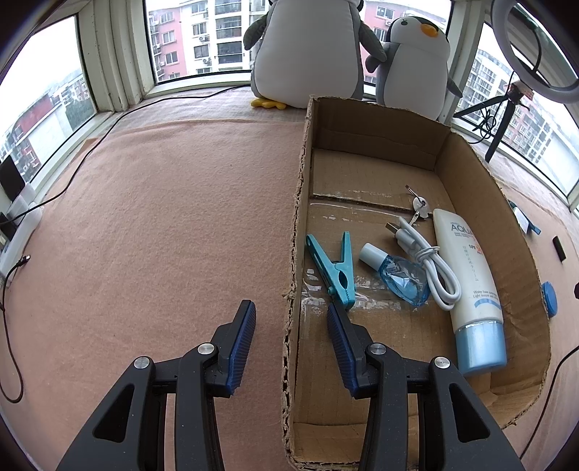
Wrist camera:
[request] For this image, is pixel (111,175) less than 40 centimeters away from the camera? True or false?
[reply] True.
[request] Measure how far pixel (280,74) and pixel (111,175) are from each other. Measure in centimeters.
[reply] 26.8
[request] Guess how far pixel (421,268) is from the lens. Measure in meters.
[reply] 0.130
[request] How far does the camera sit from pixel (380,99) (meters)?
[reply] 0.299
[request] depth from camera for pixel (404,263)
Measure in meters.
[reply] 0.134
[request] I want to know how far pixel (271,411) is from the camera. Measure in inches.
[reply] 3.9
